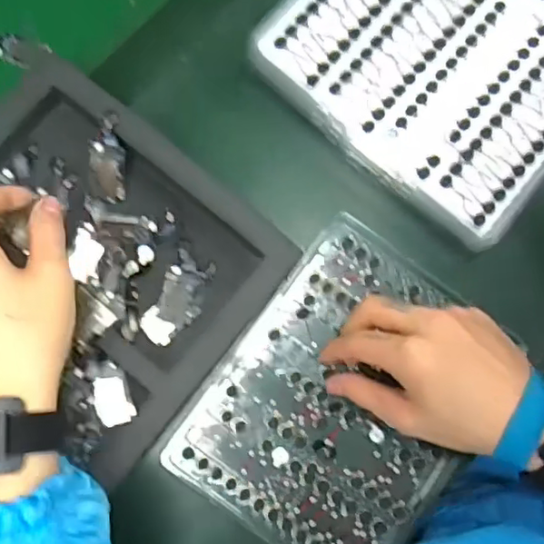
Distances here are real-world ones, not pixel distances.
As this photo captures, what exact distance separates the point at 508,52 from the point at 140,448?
1.237 feet

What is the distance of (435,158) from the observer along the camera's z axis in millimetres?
410

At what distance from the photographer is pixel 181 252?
39.7 cm

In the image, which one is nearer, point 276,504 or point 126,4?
point 276,504

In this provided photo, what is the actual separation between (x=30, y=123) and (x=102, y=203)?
73 millimetres

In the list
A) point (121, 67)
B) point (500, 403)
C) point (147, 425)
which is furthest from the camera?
point (121, 67)

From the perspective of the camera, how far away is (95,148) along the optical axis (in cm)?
38.9

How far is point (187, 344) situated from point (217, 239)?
0.075 meters

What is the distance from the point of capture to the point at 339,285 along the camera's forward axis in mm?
419

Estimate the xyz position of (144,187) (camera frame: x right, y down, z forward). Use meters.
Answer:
(-0.088, -0.058, 0.408)

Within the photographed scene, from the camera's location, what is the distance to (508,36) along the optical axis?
0.427m

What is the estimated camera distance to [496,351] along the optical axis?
35.1 centimetres

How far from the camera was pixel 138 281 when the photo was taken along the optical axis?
15.59 inches

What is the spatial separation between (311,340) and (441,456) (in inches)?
4.70

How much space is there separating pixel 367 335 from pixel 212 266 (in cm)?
11.5

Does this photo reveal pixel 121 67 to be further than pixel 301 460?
Yes

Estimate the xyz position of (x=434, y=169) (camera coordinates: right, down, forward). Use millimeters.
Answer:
(113, -71, 410)

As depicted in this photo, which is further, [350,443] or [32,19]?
[32,19]

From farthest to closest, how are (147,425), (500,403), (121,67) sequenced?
(121,67) → (147,425) → (500,403)

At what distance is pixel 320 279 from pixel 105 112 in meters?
0.183

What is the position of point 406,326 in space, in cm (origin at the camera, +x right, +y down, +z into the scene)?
(8.1, 3.3, 35.1)

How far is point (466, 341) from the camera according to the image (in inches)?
13.59

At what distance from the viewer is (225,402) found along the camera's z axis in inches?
15.73
